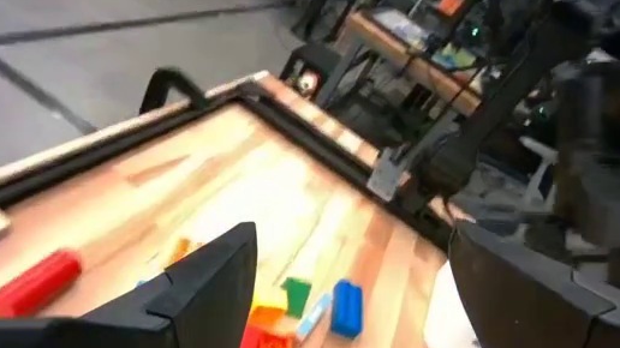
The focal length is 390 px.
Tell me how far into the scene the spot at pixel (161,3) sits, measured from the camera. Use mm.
roughly 3152 mm
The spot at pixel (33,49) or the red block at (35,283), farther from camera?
the spot at pixel (33,49)
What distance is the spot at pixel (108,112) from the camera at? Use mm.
roughly 1879 mm
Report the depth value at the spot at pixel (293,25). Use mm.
roughly 4492 mm
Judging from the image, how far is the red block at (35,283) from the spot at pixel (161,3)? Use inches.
roughly 132 in
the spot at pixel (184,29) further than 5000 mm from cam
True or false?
false
